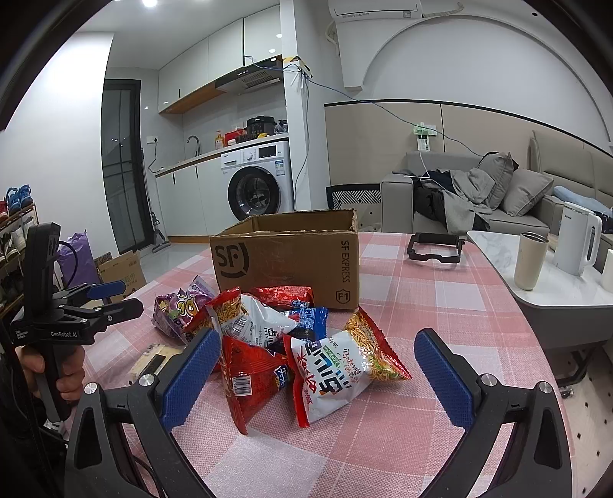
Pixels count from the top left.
Work out how far the surface at (364, 155) is from the camera's viewpoint. (in cm) Just the number.
192
Find the distance between the surface at (322, 318) and the camera. (in cm) Just the number.
24
Where in the image do you see the open cardboard SF box, and how far from the camera (in cm)? Don't guess: give "None" if it isn't shown.
(291, 261), 27 cm
